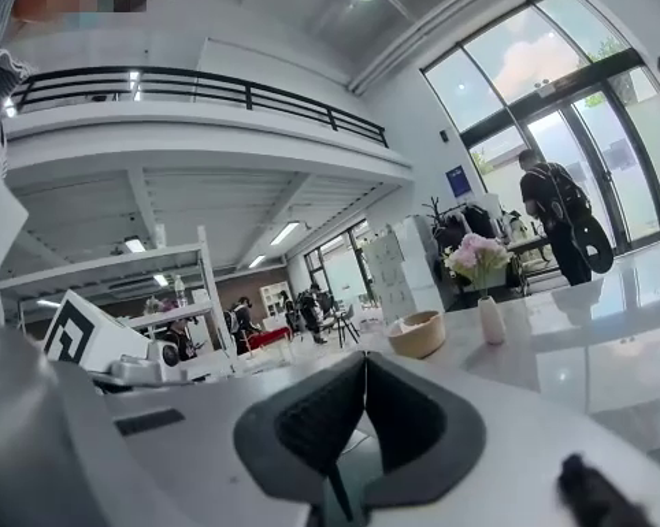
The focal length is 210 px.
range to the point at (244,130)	1.85 m
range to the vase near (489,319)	0.43 m
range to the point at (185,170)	2.12 m
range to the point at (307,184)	2.79 m
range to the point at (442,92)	2.84 m
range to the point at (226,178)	2.51 m
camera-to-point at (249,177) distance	2.65 m
